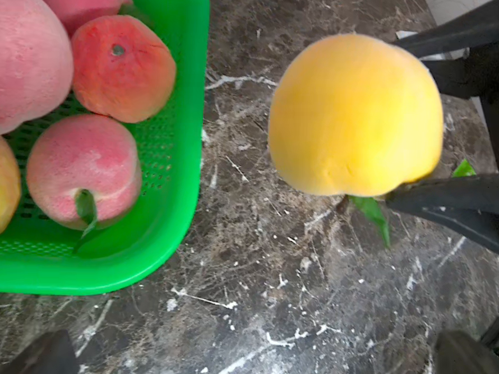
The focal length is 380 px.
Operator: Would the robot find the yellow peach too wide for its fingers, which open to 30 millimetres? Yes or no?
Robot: Yes.
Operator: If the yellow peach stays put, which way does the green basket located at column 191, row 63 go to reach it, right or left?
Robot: right
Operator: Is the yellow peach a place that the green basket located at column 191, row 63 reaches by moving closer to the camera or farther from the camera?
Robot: closer
